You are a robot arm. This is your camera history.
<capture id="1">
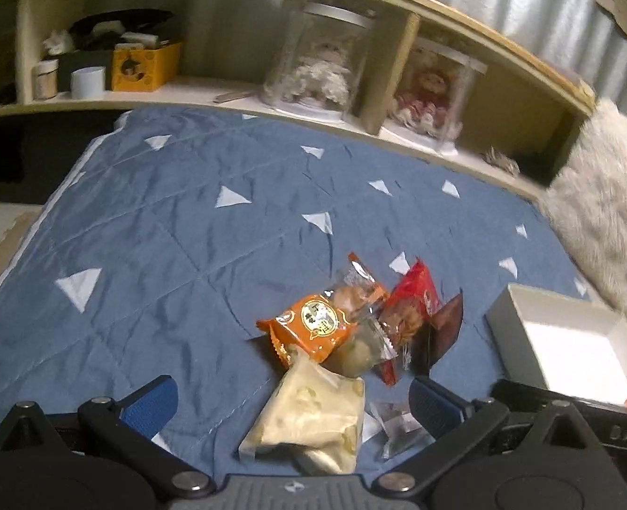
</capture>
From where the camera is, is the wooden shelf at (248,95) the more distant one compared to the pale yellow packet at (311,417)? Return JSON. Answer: {"estimate": true}
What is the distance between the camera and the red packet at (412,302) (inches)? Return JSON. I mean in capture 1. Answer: {"estimate_in": 11.8}
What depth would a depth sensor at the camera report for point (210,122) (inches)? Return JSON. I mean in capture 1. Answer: {"estimate_in": 19.1}
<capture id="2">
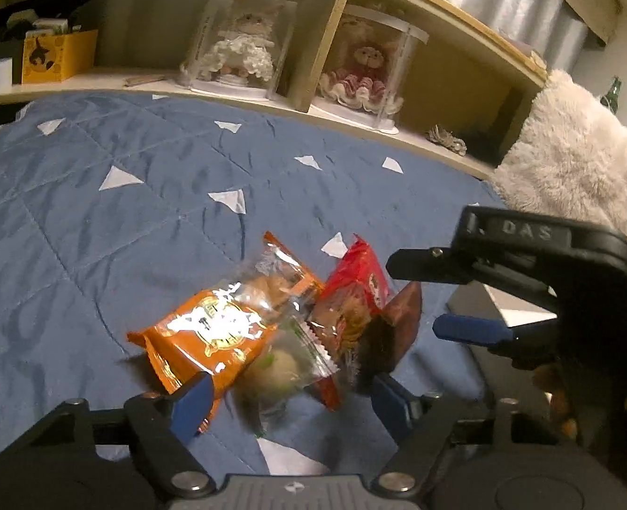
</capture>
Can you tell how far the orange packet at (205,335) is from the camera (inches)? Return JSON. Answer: {"estimate_in": 6.5}
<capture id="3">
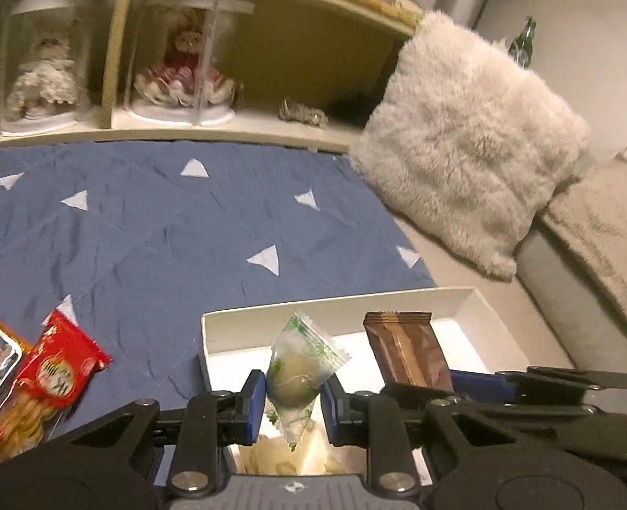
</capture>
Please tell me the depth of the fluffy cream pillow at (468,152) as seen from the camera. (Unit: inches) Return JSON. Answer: {"estimate_in": 18.8}
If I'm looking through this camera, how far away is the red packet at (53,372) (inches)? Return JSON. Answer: {"estimate_in": 6.9}
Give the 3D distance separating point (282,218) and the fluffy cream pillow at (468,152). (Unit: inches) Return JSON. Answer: {"estimate_in": 11.8}
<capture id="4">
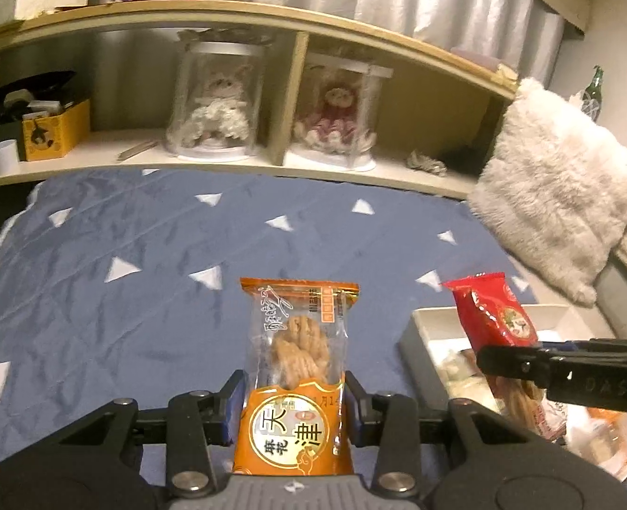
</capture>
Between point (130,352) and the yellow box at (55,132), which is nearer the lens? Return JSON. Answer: {"estimate": "point (130,352)"}
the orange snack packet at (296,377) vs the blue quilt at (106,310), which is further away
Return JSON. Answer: {"estimate": "blue quilt"}
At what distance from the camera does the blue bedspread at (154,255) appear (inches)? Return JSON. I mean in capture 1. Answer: {"estimate_in": 10.9}
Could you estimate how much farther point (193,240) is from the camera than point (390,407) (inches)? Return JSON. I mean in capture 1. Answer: {"estimate_in": 2.2}
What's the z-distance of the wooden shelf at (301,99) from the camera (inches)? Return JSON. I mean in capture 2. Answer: {"estimate_in": 20.8}
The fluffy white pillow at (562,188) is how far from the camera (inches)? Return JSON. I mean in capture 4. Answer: {"estimate_in": 20.9}
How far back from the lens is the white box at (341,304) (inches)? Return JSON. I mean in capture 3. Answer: {"estimate_in": 12.0}
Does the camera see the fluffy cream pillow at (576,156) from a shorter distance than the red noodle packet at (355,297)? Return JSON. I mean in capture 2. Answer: {"estimate": false}
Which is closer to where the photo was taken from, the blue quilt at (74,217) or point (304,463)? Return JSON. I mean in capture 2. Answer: {"estimate": "point (304,463)"}
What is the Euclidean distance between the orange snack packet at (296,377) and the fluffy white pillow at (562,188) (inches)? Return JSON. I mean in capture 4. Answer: {"estimate_in": 25.7}
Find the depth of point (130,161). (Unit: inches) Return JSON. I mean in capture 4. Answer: {"estimate_in": 21.2}
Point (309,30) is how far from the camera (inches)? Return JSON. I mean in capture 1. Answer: {"estimate_in": 20.6}
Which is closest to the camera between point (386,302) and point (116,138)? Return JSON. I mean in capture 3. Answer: {"estimate": "point (386,302)"}
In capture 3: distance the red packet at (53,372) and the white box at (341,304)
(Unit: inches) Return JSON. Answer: {"estimate_in": 9.4}
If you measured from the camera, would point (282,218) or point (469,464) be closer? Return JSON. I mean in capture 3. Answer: {"estimate": "point (469,464)"}
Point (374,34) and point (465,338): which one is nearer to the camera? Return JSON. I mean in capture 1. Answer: {"estimate": "point (465,338)"}
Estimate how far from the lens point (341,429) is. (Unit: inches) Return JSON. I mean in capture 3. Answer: {"estimate_in": 3.8}
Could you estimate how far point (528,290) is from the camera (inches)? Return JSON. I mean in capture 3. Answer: {"estimate_in": 22.9}
